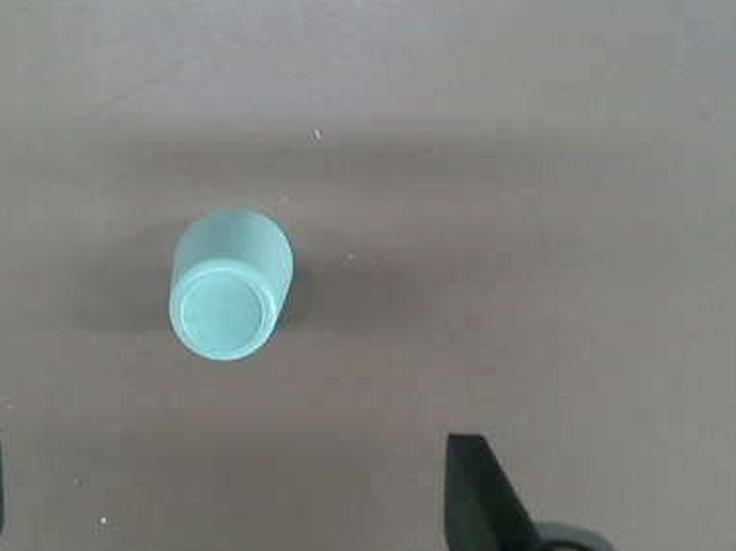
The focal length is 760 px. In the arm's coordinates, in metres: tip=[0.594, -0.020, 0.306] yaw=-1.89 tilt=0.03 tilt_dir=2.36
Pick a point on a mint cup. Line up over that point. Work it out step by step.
Mint cup: pixel (231, 290)
Spot straight below the gripper: (267, 200)
Error right in the picture ~ -0.017 m
Error up in the picture ~ -0.033 m
Picture right, in the arm's axes = (cos(yaw), sin(yaw)) = (cos(-1.89), sin(-1.89)) = (-0.314, -0.949)
Picture up, in the arm's axes = (-sin(yaw), cos(yaw)) = (0.949, -0.314)
Move = error right * picture right + error up * picture up = -0.017 * (-0.314, -0.949) + (-0.033) * (0.949, -0.314) = (-0.026, 0.026) m
New position = tip + move = (0.594, -0.020) + (-0.026, 0.026) = (0.568, 0.006) m
Distance to move = sqrt((-0.026)**2 + 0.026**2) = 0.037 m
Already lined up (within 0.02 m)? 0.037 >= 0.02, so no
